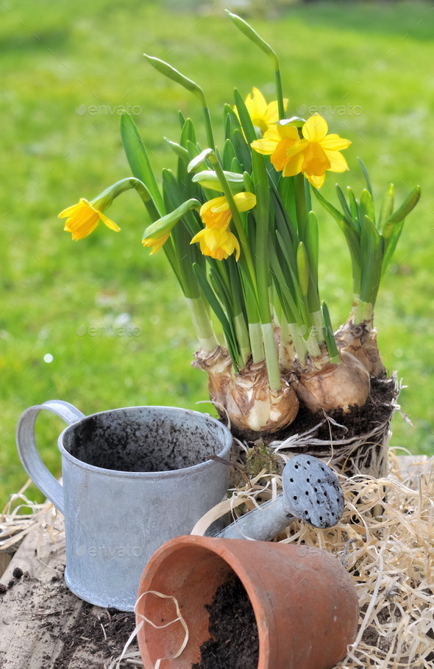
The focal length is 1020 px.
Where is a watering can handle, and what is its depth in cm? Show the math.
Pixel: (32, 451)
Endpoints: (44, 403), (54, 506)
Apparent size = √((54 − 44)² + (506 − 403)²) = 103 px
True size ≈ 6.8 cm
Distance from the camera = focal length × true size ÷ apparent size = 1020 × 6.8 ÷ 103 = 67.3 cm
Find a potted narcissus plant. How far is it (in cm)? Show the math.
Pixel: (270, 269)
Endpoints: (167, 63), (351, 471)
Apparent size = √((351 − 167)² + (471 − 63)²) = 448 px
True size ≈ 29.3 cm
Distance from the camera = focal length × true size ÷ apparent size = 1020 × 29.3 ÷ 448 = 66.7 cm
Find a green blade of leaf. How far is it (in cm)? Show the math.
Pixel: (218, 312)
Endpoints: (195, 262), (238, 359)
Apparent size = √((238 − 195)² + (359 − 262)²) = 106 px
True size ≈ 6.9 cm
Distance from the camera = focal length × true size ÷ apparent size = 1020 × 6.9 ÷ 106 = 66.4 cm
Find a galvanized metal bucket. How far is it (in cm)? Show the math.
Pixel: (126, 489)
Endpoints: (65, 578), (184, 409)
Apparent size = √((184 − 65)² + (578 − 409)²) = 207 px
True size ≈ 12.6 cm
Distance from the camera = focal length × true size ÷ apparent size = 1020 × 12.6 ÷ 207 = 62.1 cm
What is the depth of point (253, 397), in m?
0.665
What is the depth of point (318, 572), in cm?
56.0
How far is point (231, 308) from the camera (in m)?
0.675
